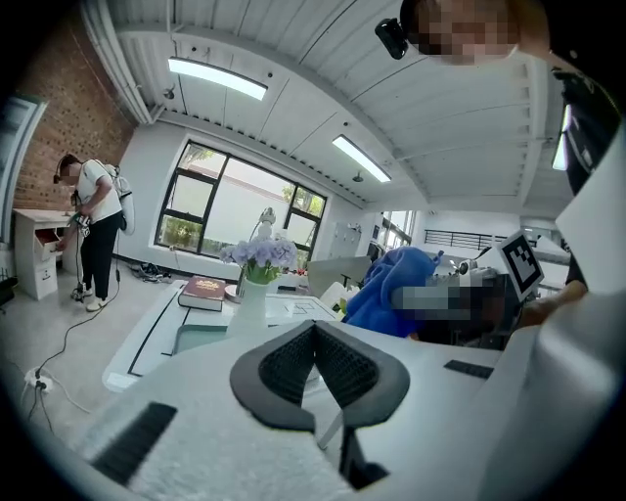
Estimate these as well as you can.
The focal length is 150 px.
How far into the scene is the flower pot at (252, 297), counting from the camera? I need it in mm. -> 303 mm
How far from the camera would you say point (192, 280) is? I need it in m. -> 0.520 m
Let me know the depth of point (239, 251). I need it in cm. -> 29.7 cm
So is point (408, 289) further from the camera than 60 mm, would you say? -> Yes
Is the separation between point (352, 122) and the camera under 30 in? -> No
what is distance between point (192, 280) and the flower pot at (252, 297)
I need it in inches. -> 17.3 in
